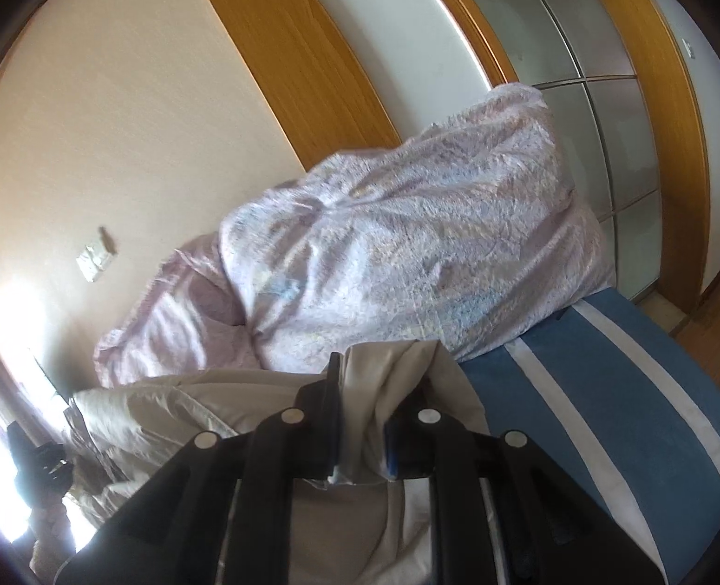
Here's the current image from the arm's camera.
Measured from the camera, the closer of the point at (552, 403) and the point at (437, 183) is the point at (552, 403).
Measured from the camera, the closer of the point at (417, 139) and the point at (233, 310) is the point at (417, 139).
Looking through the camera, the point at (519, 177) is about 30.9 cm away.
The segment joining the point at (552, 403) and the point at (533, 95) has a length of 45.9 cm.
